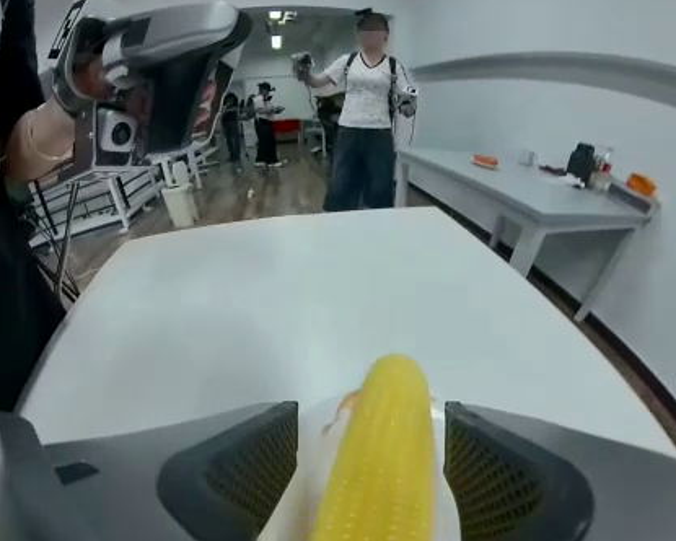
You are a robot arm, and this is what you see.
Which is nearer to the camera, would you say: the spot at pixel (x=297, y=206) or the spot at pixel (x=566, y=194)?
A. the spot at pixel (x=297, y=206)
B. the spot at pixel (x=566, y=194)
B.
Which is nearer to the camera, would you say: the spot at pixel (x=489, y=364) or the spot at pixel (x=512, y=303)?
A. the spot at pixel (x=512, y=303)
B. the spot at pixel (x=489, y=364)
B.
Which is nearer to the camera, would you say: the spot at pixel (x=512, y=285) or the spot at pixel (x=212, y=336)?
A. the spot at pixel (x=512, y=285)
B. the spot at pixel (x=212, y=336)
B.
